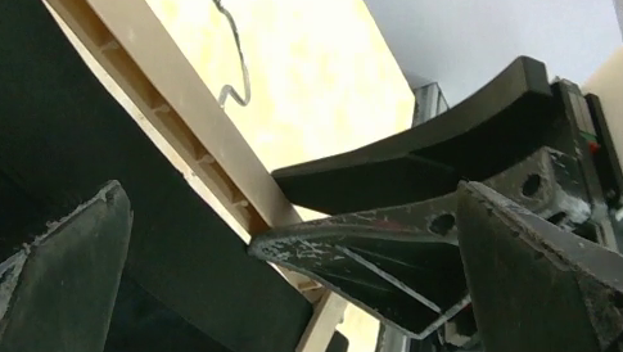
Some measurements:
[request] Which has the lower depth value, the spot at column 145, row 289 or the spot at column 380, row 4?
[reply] The spot at column 145, row 289 is closest.
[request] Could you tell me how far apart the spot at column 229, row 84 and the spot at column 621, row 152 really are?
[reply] About 8.8 in.
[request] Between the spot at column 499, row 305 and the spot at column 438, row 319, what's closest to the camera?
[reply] The spot at column 499, row 305 is closest.
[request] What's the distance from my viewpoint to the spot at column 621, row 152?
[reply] It's about 7.0 in away.
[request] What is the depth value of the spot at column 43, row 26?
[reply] Its depth is about 5.5 in.
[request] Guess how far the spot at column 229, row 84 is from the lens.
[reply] The spot at column 229, row 84 sits about 13.3 in away.
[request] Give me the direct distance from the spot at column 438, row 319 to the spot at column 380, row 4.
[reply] That's roughly 19.3 in.
